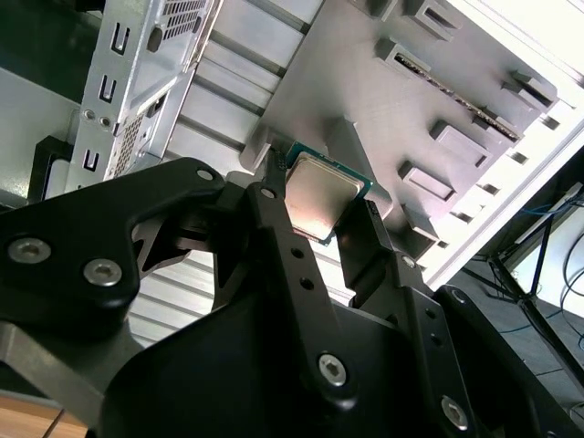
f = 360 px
The distance between the lens and the cpu seen at column 321, row 191 is 154 millimetres.
Between the grey plastic holder seen at column 420, row 91 and point column 355, row 245, the greater distance from the camera belongs to the grey plastic holder seen at column 420, row 91.
Point column 306, row 345 sits 65 millimetres from the camera.
In this image, the depth of point column 368, row 421 is roughly 64 millimetres.
The estimated depth of point column 535, row 226 from the camera is 1121 millimetres.
Measured from the camera, point column 547, row 410 is 83 millimetres away.
In the real scene, the grey plastic holder seen at column 420, row 91 and the cpu seen at column 321, row 191 are separated by 215 millimetres, point to point.
